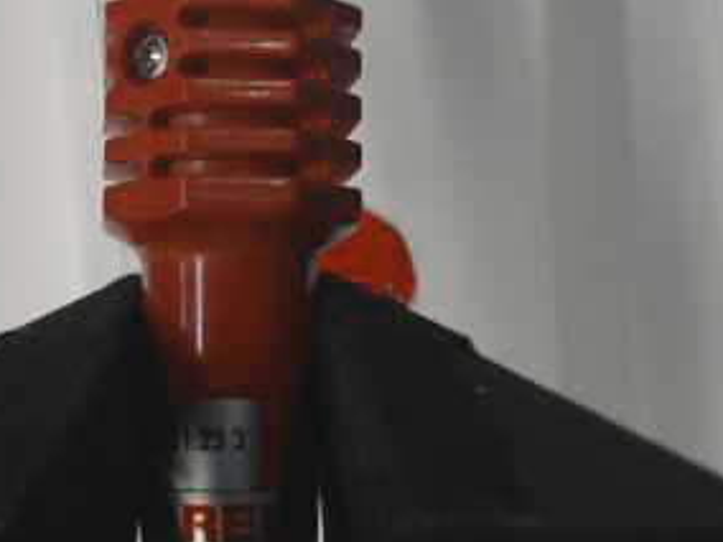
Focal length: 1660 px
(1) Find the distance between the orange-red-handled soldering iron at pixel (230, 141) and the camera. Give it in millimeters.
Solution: Its depth is about 143 millimeters.
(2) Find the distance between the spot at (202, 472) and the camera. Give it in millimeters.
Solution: Its depth is about 143 millimeters.
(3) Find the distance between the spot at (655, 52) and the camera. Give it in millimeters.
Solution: Its depth is about 222 millimeters.
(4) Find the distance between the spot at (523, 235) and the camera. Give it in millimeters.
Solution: Its depth is about 207 millimeters.
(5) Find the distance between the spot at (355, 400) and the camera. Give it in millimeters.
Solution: Its depth is about 113 millimeters.
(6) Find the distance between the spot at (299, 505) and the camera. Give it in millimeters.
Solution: Its depth is about 145 millimeters.
